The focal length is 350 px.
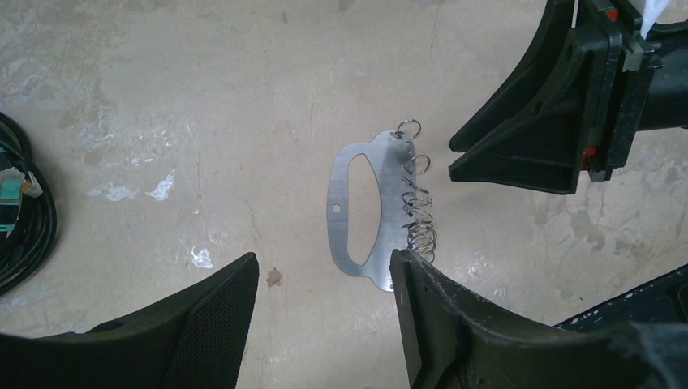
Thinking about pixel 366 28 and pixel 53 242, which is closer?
pixel 53 242

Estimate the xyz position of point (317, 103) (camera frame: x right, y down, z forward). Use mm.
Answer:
(-30, -88, 326)

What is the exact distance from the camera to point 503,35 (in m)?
0.36

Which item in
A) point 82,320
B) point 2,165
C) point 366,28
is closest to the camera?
point 2,165

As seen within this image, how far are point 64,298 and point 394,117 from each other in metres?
0.32

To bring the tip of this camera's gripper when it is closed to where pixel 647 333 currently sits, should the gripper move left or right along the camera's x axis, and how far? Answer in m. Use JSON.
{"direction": "right", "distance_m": 0.037}

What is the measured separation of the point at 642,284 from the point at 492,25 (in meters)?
0.32

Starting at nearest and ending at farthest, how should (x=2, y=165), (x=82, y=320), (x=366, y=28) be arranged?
(x=2, y=165) → (x=82, y=320) → (x=366, y=28)

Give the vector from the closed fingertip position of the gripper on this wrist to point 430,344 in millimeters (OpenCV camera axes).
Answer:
(32, 19, -47)

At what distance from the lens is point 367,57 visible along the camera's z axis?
33.6 centimetres

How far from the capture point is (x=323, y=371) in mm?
310

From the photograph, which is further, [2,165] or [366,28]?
[366,28]

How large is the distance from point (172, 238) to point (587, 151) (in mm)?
319

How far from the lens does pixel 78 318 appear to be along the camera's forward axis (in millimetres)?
283

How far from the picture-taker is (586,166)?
0.22 meters

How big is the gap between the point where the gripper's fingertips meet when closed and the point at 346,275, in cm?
17.7

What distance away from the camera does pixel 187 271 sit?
298 mm

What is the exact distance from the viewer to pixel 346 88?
331 mm

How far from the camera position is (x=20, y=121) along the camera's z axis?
0.939 ft

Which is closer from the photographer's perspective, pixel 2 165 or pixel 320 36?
pixel 2 165

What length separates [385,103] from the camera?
33.6 centimetres

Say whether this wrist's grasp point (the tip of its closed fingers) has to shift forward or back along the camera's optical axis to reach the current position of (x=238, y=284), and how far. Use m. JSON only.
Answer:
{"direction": "back", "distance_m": 0.031}

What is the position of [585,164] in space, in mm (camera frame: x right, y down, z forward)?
(150, -21, 220)

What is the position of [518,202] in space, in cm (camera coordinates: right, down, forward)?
(17.1, 0.5, 35.1)

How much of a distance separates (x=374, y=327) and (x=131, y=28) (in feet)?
1.13

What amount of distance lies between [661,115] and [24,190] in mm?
409

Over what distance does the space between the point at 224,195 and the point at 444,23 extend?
0.28m
